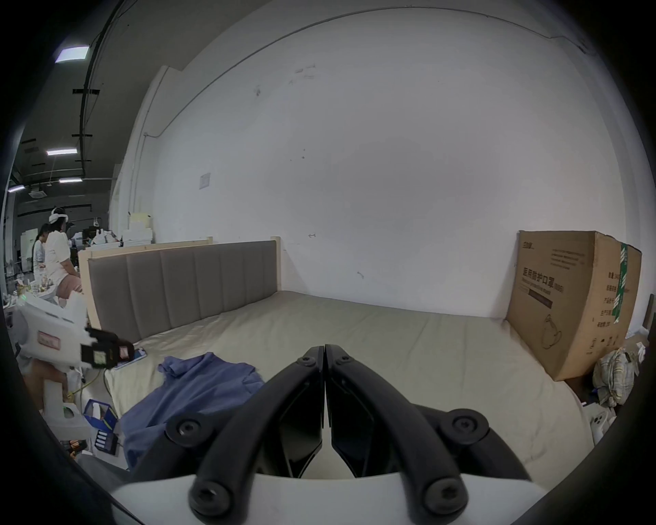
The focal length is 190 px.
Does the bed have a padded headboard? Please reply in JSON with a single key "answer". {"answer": "yes"}
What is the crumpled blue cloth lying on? On the bed
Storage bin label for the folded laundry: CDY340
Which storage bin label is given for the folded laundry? The storage bin label for the folded laundry is CDY340.
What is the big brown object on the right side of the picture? It is a large cardboard box.
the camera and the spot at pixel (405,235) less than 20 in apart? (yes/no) no
